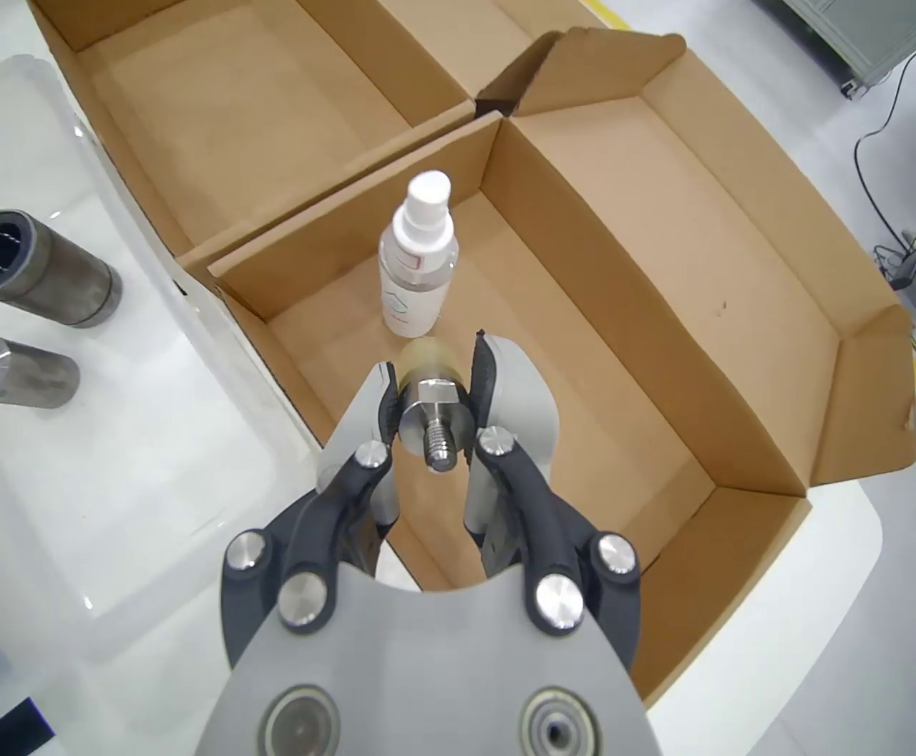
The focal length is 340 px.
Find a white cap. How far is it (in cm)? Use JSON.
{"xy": [424, 227], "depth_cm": 13.5}
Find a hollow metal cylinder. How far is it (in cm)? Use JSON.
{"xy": [77, 287], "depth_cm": 20.1}
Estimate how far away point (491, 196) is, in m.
0.278
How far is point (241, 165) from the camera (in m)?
0.262
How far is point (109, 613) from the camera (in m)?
0.194
